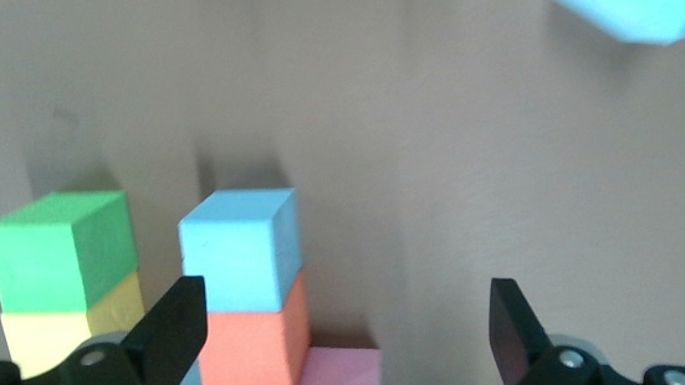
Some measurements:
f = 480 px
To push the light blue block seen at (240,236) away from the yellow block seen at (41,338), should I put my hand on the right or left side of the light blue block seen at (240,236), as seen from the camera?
left
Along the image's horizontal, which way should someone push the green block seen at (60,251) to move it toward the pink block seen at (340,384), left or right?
right
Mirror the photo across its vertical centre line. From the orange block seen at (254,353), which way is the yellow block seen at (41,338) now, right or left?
right
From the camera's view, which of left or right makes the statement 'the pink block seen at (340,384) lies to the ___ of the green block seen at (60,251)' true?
right
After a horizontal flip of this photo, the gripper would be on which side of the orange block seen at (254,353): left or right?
left
